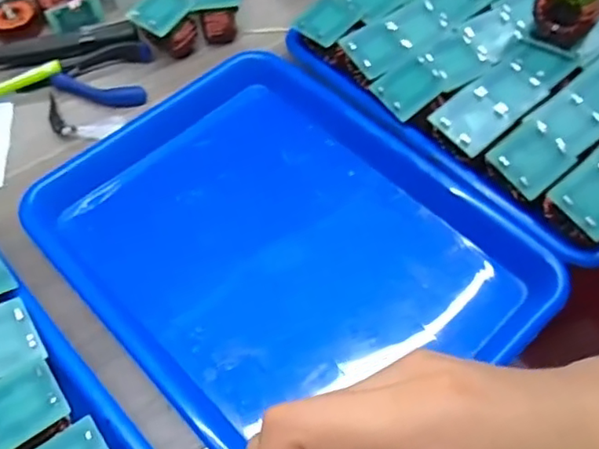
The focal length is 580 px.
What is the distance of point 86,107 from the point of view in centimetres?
53.0

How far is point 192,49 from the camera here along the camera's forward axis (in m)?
0.568

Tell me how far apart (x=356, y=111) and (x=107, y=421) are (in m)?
0.301

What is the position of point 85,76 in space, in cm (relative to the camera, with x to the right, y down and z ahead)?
(-19.7, -13.7, 54.7)

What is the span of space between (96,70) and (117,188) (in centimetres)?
15.2

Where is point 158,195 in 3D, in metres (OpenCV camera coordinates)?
(-0.111, -0.023, 0.463)

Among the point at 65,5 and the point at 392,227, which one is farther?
the point at 65,5

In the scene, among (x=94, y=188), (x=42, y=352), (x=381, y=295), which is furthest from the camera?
(x=94, y=188)

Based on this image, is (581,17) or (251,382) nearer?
(251,382)

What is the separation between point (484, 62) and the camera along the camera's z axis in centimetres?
47.7

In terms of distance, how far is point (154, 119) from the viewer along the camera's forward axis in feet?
1.584

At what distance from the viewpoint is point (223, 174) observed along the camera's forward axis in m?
0.477

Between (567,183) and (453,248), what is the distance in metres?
0.090

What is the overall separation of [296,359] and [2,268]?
0.206 m

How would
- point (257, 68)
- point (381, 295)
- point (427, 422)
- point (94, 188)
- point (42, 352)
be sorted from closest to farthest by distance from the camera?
point (427, 422) < point (42, 352) < point (381, 295) < point (94, 188) < point (257, 68)

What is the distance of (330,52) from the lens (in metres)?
0.517

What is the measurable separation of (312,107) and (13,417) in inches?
12.63

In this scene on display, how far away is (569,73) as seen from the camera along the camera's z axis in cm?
47.8

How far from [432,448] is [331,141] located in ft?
1.213

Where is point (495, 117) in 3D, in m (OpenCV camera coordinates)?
(0.148, -0.080, 0.438)

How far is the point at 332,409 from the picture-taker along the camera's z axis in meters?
0.137

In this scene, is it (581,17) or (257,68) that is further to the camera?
(257,68)

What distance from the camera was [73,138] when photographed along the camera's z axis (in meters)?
0.508
